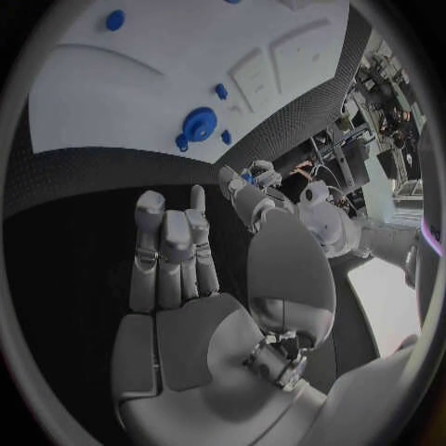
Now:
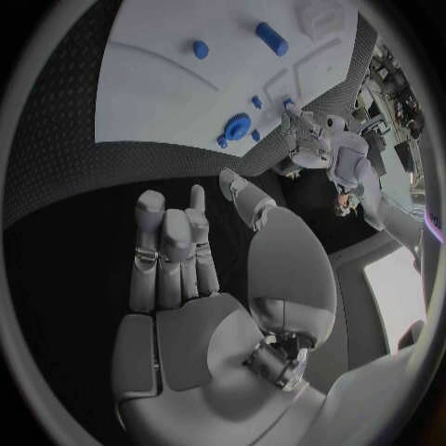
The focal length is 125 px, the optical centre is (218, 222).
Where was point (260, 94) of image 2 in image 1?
[226, 81]
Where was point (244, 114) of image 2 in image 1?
[207, 108]
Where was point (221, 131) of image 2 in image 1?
[179, 130]
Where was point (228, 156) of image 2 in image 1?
[193, 161]
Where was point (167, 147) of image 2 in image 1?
[114, 152]
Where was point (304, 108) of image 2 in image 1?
[285, 107]
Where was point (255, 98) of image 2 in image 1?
[219, 88]
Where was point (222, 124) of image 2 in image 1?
[180, 120]
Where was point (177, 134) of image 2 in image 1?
[121, 135]
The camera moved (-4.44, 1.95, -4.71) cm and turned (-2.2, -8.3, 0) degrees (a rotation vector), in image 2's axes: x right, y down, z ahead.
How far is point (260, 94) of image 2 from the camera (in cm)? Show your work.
Same point in image 1: (226, 81)
Lens distortion: too large to triangulate
Depth ≈ 17.2 cm
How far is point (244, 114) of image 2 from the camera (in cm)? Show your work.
Same point in image 1: (207, 108)
Lens distortion: too large to triangulate
Depth ≈ 20.5 cm
